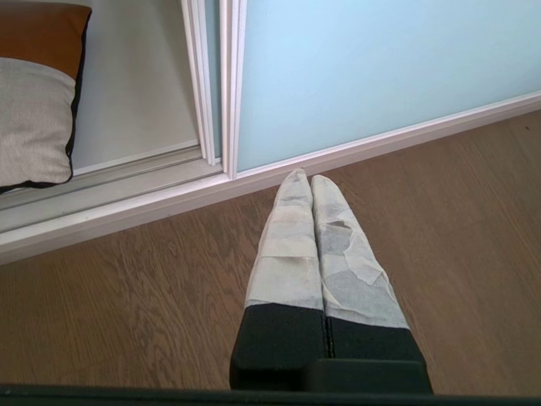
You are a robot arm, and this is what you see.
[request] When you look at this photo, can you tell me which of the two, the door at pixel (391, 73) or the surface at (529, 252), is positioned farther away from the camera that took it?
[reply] The surface at (529, 252).
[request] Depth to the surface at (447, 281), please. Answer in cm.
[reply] Roughly 77.6cm.
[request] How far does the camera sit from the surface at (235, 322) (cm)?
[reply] Roughly 66.1cm.
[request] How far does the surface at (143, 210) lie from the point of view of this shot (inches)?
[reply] Roughly 26.1in.
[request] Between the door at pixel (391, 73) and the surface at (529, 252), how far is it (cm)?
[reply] Roughly 59.7cm.
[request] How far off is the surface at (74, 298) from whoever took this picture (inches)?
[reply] Roughly 25.4in.
